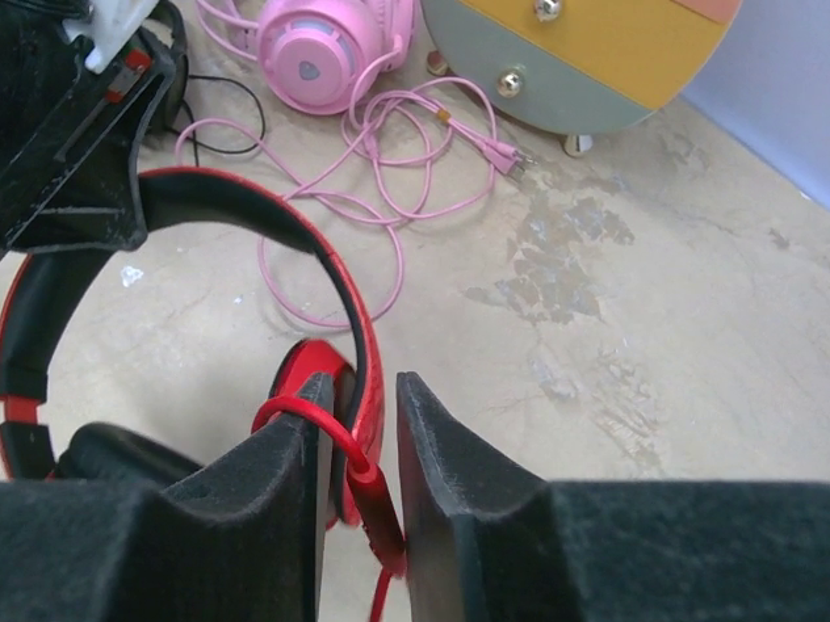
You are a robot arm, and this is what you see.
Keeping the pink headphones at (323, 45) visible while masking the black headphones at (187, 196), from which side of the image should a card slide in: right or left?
left
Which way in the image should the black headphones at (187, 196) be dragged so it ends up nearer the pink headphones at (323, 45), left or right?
right
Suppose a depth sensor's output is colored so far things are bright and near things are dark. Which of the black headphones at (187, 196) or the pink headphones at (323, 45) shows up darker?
the black headphones
